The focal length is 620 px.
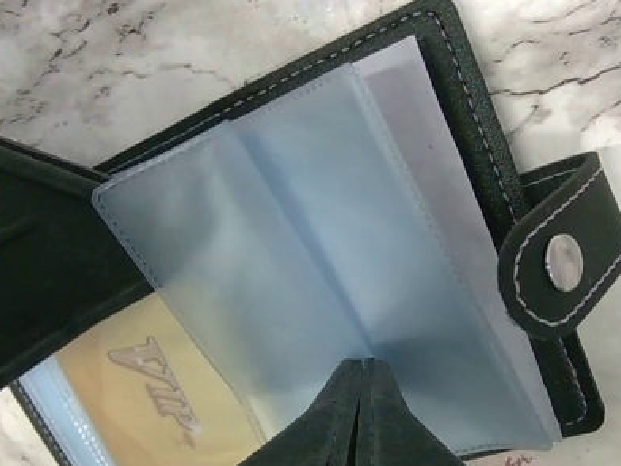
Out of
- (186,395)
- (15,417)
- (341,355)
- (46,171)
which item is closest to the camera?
(46,171)

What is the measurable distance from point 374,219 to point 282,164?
2.2 cm

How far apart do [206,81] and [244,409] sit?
8.2cm

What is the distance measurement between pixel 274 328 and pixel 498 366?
5.2cm

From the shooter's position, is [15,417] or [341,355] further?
[15,417]

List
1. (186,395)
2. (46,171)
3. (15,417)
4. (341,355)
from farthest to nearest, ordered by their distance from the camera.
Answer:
(15,417)
(186,395)
(341,355)
(46,171)

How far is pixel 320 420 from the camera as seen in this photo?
4.03 inches

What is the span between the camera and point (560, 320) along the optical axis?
0.321 ft

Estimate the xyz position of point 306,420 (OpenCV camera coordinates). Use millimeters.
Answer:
(-1, 32, 103)

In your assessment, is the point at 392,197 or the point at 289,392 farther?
the point at 289,392

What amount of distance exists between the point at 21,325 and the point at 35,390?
0.079 meters

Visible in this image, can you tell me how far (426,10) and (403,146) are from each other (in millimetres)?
27

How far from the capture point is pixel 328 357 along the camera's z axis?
5.78 inches

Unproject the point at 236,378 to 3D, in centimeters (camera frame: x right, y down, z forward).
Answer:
(-1.8, 3.6, 15.6)

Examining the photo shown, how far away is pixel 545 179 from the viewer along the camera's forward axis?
128mm

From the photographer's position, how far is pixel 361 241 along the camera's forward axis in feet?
0.437

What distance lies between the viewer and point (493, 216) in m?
0.130

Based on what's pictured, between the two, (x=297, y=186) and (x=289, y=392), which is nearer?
(x=297, y=186)

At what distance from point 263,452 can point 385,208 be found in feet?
0.192

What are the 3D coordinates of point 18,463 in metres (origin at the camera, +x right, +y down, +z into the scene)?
(-0.097, 0.077, 0.213)

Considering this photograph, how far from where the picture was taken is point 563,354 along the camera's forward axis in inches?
5.24

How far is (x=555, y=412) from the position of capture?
0.452ft

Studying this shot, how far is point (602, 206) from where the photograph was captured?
0.361ft
